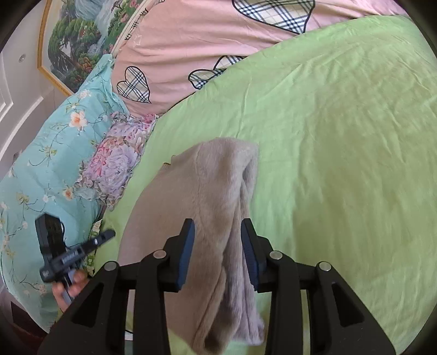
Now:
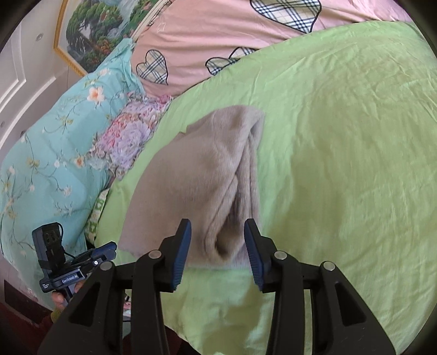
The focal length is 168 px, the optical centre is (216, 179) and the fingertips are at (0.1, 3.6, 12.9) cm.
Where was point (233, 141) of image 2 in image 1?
[221, 197]
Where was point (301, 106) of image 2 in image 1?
[303, 132]
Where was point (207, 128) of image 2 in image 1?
[191, 170]
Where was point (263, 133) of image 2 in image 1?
[258, 174]
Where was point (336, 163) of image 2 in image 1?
[349, 233]
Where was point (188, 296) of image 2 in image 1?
out of view
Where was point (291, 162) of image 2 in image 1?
[293, 220]
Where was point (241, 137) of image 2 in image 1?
[231, 192]
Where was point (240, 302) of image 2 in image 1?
out of view
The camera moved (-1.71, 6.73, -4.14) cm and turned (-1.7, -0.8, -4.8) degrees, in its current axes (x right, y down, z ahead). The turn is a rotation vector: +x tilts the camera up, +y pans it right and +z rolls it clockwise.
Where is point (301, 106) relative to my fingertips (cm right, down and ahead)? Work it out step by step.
In image 1: (303, 132)
Lens distortion: too large to triangulate
Estimated depth ≈ 24.7 cm
Right of the camera ≈ 14.9 cm
Down from the camera ≈ -12.8 cm
Offset = (right, down, depth) - fingertips = (14.9, -12.8, 24.7) - (0.1, 3.6, 12.9) = (14.8, -16.4, 11.8) cm
Between the fingers? no
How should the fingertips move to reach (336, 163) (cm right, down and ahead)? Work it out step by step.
In image 1: (349, 233)
Lens distortion: too large to triangulate
Estimated depth ≈ 14.4 cm
Right of the camera ≈ 12.6 cm
Down from the camera ≈ -1.6 cm
Offset = (right, down, depth) - fingertips = (12.6, -1.6, 14.4) - (0.1, 3.6, 12.9) = (12.5, -5.2, 1.5) cm
Between the fingers? no
